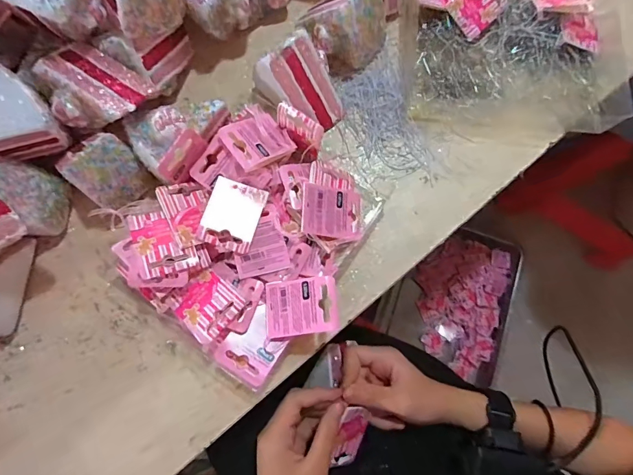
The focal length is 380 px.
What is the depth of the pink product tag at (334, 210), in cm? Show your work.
Edges: (301, 210), (361, 210)
Actual size: about 5.3 cm
Size in the image = 361 - 301 = 60 px
Distance from the camera = focal length * actual size / size in the image = 380 * 5.3 / 60 = 33.6 cm
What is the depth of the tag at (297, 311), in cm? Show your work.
Edges: (265, 307), (338, 307)
Actual size: about 5.9 cm
Size in the image = 338 - 265 = 73 px
Distance from the camera = focal length * actual size / size in the image = 380 * 5.9 / 73 = 30.7 cm
